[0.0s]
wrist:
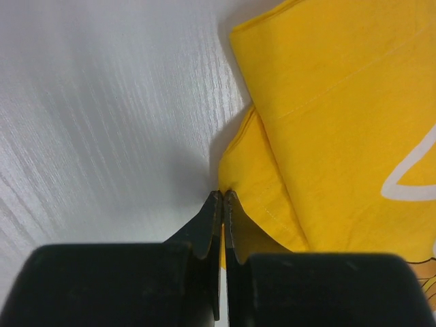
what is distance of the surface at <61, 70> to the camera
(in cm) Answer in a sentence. The image puts the surface at <61, 70> at a depth of 10.1 cm.
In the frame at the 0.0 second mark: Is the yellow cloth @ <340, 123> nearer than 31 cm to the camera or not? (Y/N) Y
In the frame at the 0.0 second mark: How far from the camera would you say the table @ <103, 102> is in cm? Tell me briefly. The table @ <103, 102> appears at a camera distance of 11.0 cm.
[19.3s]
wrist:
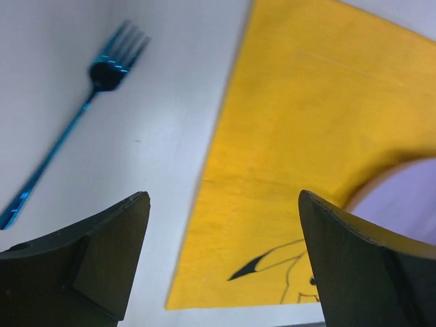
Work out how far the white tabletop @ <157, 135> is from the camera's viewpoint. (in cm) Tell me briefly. The white tabletop @ <157, 135> sits 22.9 cm from the camera.
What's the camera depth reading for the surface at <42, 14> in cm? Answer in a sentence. The distance from the camera to the surface at <42, 14> comes out to 17.1 cm.
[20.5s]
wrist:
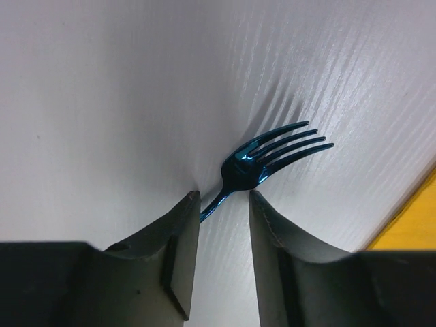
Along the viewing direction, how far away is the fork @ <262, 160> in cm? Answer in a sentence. The fork @ <262, 160> has a depth from the camera of 13.1 cm.
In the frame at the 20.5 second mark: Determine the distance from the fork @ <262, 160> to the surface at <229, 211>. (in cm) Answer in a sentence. In the real scene, the fork @ <262, 160> and the surface at <229, 211> are separated by 4.0 cm, point to point.
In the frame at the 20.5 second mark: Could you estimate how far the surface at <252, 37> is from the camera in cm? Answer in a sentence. The surface at <252, 37> lies at roughly 10.1 cm from the camera.
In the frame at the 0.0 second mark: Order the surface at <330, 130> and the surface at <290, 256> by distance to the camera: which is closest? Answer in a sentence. Of the two, the surface at <330, 130> and the surface at <290, 256>, the one nearest the camera is the surface at <290, 256>.
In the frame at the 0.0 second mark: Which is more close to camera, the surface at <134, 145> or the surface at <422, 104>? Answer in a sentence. Comparing how far the surface at <134, 145> and the surface at <422, 104> are from the camera, the nearer is the surface at <134, 145>.
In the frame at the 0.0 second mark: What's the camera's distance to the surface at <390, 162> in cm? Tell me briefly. The surface at <390, 162> sits 16.5 cm from the camera.
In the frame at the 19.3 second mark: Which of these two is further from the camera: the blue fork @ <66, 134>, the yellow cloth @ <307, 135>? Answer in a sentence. Checking the blue fork @ <66, 134> against the yellow cloth @ <307, 135>, the farther from the camera turns out to be the yellow cloth.
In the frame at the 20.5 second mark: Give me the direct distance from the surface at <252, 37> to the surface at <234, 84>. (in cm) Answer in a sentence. The actual distance between the surface at <252, 37> and the surface at <234, 84> is close to 1.9 cm.
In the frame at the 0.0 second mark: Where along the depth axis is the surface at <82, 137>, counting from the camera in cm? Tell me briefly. The camera depth at the surface at <82, 137> is 11.3 cm.
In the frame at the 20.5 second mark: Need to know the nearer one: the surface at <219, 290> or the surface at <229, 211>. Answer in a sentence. Of the surface at <229, 211> and the surface at <219, 290>, the one nearer the lens is the surface at <229, 211>.
